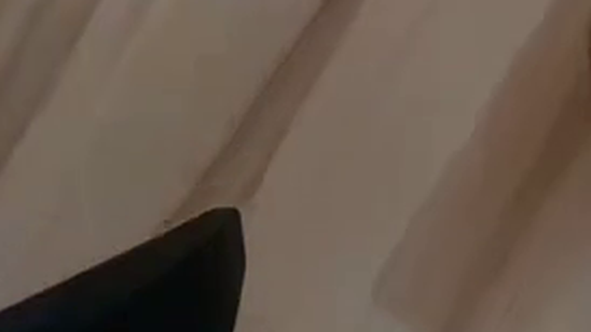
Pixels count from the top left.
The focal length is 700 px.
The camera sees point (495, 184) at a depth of 7.2 in.
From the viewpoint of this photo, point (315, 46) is 7.7 in away.
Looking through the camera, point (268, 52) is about 7.9 in away.
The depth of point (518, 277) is 7.2 in.
